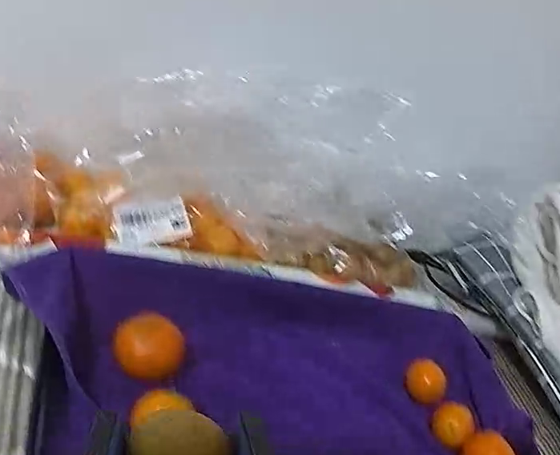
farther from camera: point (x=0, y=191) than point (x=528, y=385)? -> nope
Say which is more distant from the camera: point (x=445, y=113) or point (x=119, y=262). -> point (x=445, y=113)
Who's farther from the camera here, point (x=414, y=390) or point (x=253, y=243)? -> point (x=253, y=243)
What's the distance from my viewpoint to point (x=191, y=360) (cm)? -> ~29.2 cm
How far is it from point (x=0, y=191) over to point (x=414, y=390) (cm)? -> ~32.2 cm
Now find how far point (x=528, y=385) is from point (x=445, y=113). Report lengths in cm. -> ~30.5 cm
